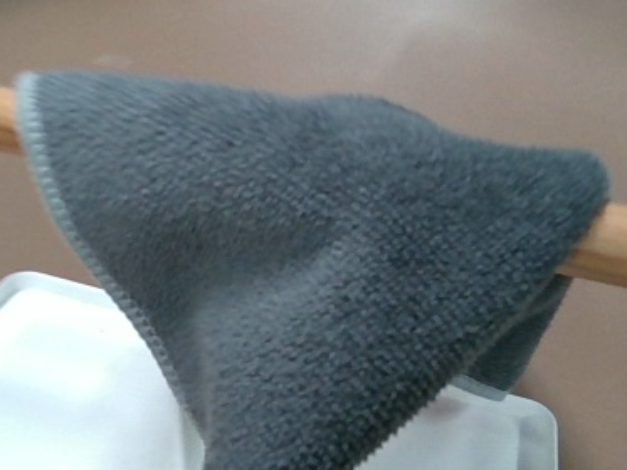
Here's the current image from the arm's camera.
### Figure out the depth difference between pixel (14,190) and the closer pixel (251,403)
25.1 cm

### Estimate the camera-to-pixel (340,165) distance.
12.1 cm

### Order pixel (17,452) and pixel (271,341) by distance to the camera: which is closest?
pixel (271,341)

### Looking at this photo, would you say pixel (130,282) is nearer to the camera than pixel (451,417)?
yep

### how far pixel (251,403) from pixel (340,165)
4.6 cm

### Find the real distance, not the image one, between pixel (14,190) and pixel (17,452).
19.2 cm

